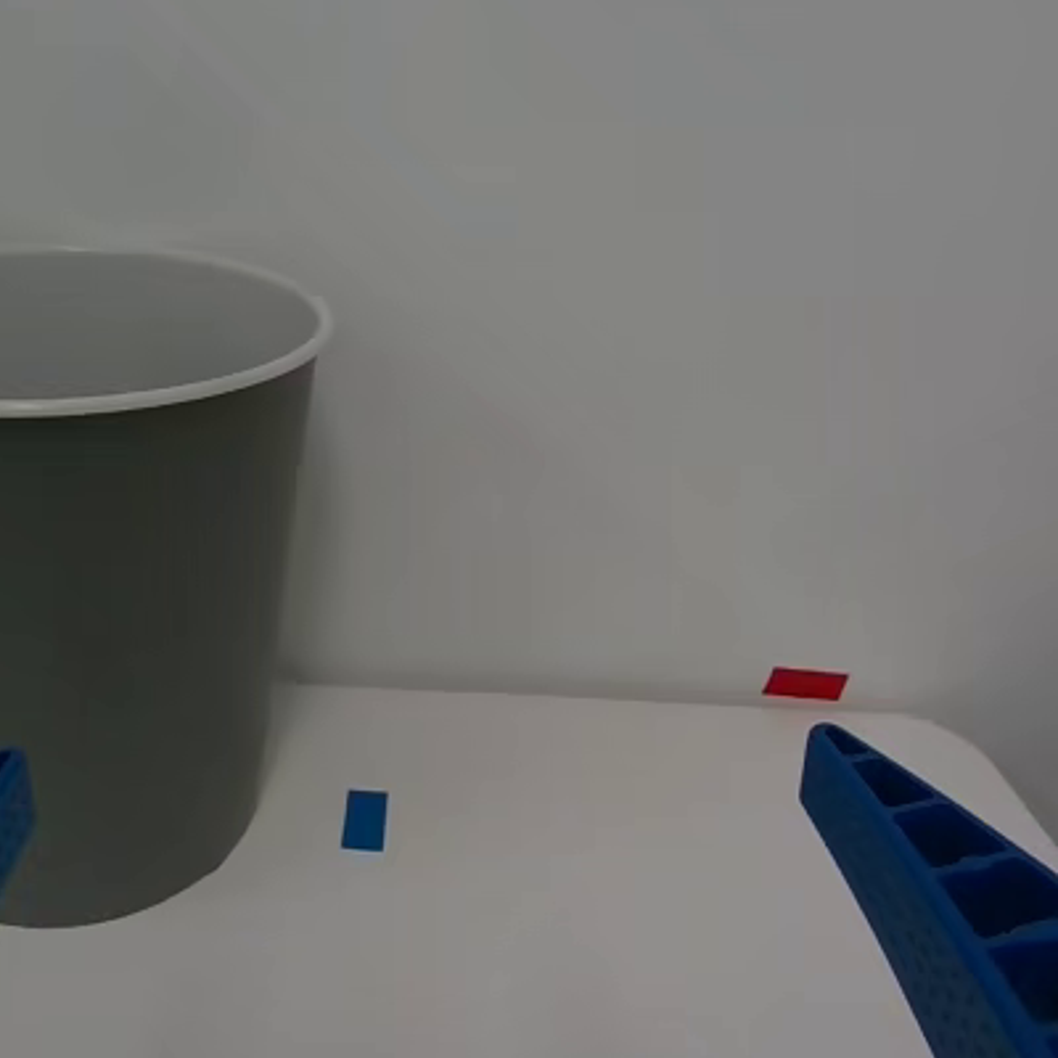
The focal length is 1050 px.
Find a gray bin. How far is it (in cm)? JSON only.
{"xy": [51, 601], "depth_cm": 33.1}
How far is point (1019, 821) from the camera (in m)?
0.510
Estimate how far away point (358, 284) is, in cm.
48.2
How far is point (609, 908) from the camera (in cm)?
43.6
